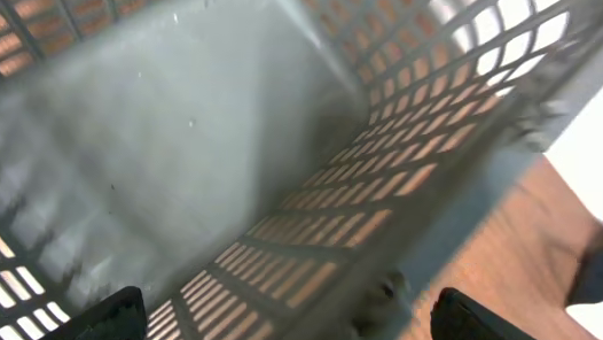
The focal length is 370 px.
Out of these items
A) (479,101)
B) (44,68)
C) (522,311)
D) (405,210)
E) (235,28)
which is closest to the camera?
(405,210)

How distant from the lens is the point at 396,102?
0.383 meters

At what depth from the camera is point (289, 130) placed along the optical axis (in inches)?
15.69

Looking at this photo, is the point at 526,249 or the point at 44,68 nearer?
the point at 44,68

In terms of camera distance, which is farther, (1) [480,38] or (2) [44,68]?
(2) [44,68]

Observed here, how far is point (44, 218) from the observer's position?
0.303 meters

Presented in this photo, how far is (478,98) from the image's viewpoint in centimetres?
23.5

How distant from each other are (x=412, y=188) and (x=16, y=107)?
0.335 m

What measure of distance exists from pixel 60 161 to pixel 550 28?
0.384 meters

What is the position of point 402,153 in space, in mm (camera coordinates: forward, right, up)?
(243, 65, 11)

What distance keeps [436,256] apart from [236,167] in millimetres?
267

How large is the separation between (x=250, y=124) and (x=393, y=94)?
5.95 inches

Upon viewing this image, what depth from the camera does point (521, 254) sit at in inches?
19.52

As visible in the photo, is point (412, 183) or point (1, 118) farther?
point (1, 118)

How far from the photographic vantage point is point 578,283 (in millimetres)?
513

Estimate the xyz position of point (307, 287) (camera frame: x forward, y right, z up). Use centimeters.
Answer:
(15.4, 0.2, -4.9)

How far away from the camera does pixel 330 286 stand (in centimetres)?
14.1

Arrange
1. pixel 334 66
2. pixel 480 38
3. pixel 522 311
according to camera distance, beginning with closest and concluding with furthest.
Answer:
pixel 480 38 < pixel 334 66 < pixel 522 311

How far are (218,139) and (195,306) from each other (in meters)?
0.176

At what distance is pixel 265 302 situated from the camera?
0.561 ft

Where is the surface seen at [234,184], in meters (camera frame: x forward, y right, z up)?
(0.368, -0.067, -0.014)

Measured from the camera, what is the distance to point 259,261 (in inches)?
9.41

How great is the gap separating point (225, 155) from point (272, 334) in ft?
0.834
